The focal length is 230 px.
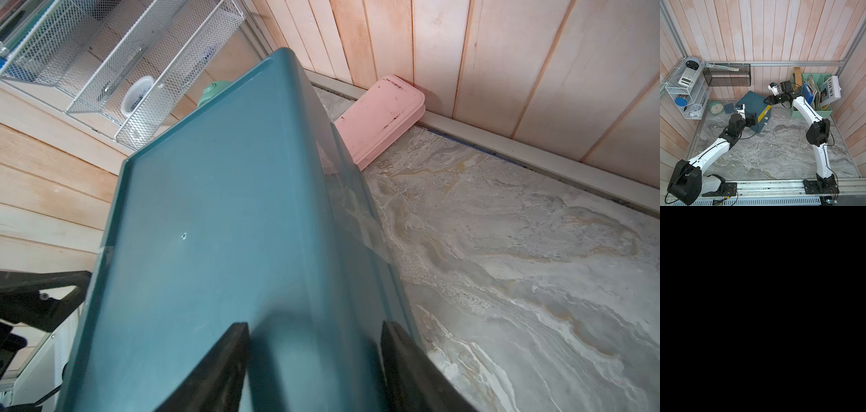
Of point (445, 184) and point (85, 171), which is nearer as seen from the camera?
point (445, 184)

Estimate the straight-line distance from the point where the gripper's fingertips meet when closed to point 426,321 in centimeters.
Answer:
21.4

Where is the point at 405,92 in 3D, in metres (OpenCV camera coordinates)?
(0.134, -0.154, 0.344)

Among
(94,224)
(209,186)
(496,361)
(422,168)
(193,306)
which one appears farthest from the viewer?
(94,224)

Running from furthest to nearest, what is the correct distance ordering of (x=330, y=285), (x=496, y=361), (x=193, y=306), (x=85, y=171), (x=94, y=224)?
(x=94, y=224), (x=85, y=171), (x=496, y=361), (x=193, y=306), (x=330, y=285)

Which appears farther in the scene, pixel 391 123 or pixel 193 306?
pixel 391 123

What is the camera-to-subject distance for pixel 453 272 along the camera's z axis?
0.856ft

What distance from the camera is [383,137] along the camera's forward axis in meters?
0.33

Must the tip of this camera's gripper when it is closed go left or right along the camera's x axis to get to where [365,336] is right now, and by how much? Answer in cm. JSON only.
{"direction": "right", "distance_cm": 1.7}

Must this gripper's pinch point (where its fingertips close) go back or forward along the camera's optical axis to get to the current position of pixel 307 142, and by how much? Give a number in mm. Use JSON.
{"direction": "forward", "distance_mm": 25}

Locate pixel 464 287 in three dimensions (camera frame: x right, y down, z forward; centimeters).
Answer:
(16.2, 8.6, 25.1)

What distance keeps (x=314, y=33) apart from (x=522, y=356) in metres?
0.53

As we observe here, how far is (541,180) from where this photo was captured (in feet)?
0.83

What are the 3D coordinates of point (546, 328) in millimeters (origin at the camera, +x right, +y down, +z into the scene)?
(213, 109, 214)

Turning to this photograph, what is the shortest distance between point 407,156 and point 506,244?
0.16 m

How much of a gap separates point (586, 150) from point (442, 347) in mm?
255

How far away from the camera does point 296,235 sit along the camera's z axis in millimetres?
100

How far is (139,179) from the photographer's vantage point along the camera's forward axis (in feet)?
0.63

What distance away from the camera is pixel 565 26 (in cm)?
19.9

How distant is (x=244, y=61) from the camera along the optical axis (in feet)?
1.88

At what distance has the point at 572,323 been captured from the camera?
0.681 ft

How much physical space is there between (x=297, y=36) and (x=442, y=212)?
16.96 inches

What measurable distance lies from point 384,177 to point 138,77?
0.51 m

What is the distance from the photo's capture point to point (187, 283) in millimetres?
125

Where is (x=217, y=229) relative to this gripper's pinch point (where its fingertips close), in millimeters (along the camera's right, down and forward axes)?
(-56, -37, 32)

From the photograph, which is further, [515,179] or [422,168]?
[422,168]

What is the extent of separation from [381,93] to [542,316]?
1.050ft
